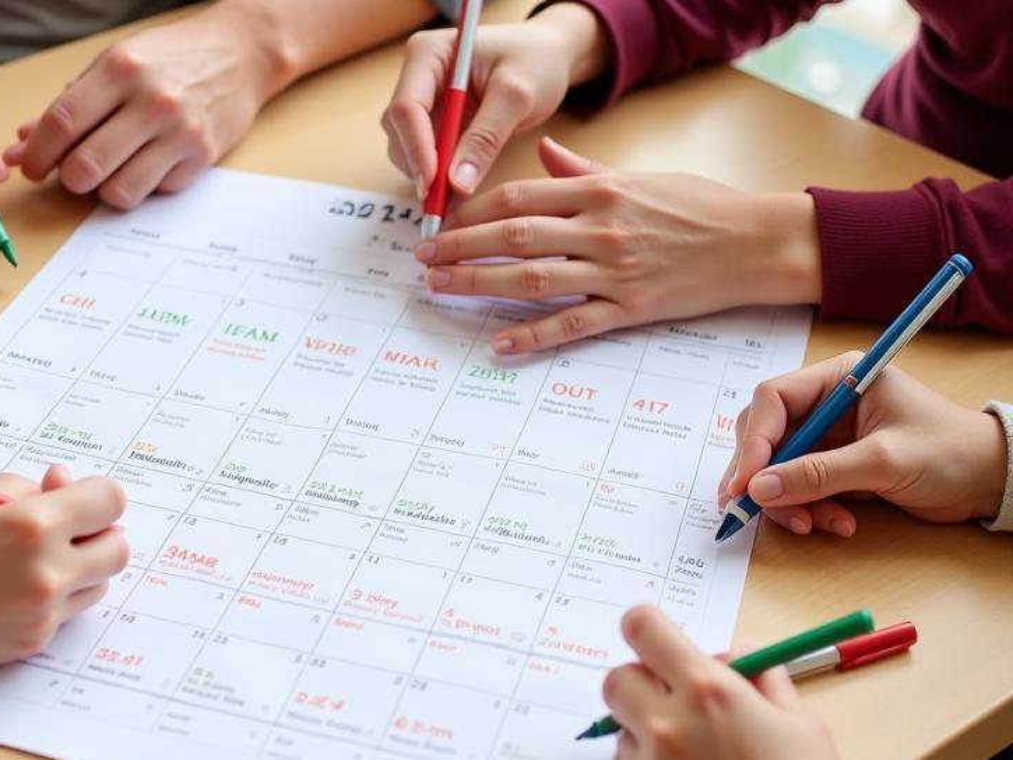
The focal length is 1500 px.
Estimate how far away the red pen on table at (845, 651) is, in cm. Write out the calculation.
Edge pixels: (789, 675), (917, 632)
True size parallel to the image plane ≈ 5.6 cm
Size in the image = √((917 − 789)² + (675 − 632)²) = 135 px
Depth = focal length × true size ÷ size in the image = 1500 × 5.6 ÷ 135 = 62.2 cm
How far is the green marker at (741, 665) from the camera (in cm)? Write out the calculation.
Edge pixels: (578, 735), (872, 617)
True size parallel to the image plane ≈ 12.6 cm
Size in the image = √((872 − 578)² + (735 − 617)²) = 317 px
Depth = focal length × true size ÷ size in the image = 1500 × 12.6 ÷ 317 = 59.6 cm
